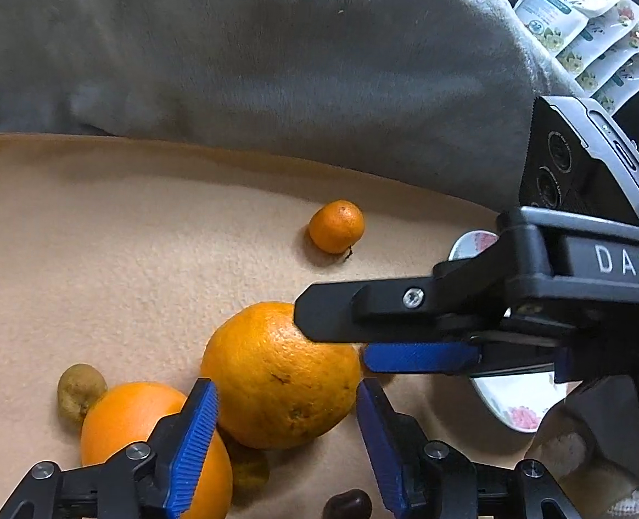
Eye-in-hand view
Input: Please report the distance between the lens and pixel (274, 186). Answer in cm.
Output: 24.0 cm
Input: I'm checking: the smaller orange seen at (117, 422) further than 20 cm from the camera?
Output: no
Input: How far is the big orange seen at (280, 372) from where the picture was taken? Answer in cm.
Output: 11.8 cm
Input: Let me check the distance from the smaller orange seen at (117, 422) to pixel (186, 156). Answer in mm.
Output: 187 mm
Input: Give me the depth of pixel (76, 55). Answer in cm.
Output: 14.0 cm
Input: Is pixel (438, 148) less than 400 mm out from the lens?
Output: yes
